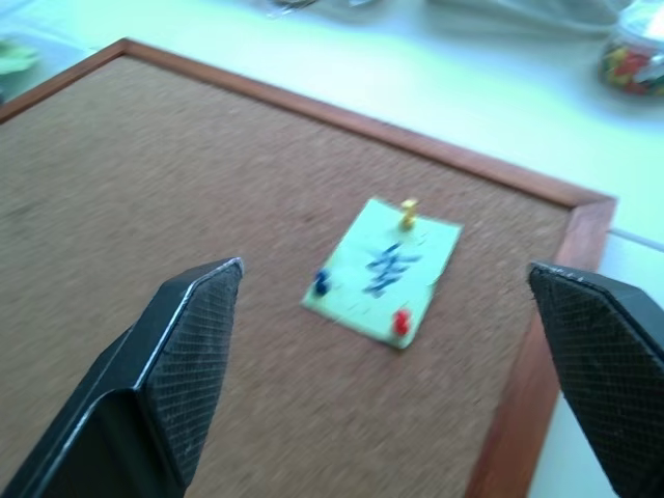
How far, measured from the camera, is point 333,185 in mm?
234

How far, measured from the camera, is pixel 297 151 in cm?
25.2

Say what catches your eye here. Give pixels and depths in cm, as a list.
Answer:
- small light-green scribbled paper note (381, 271): 19.6 cm

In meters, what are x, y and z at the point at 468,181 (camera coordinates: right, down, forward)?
(0.080, -0.038, 0.231)

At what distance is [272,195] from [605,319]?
0.184 m

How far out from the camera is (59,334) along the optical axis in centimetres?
18.6

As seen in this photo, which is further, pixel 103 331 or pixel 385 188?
pixel 385 188

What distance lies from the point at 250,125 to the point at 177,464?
23.9 centimetres

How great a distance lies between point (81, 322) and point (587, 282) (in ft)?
0.659

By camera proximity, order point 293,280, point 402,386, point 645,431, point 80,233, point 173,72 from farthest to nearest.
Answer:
1. point 173,72
2. point 80,233
3. point 293,280
4. point 402,386
5. point 645,431

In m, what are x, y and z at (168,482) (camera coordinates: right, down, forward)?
(-0.025, 0.037, 0.065)

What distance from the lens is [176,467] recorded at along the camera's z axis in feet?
0.209

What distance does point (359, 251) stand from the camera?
8.00 inches

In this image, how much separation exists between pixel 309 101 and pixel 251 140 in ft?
0.185

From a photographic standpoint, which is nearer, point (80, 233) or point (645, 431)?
point (645, 431)

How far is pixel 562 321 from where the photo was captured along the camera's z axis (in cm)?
8.4

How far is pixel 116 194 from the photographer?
23.8 centimetres

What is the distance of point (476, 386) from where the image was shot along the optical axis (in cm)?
16.3
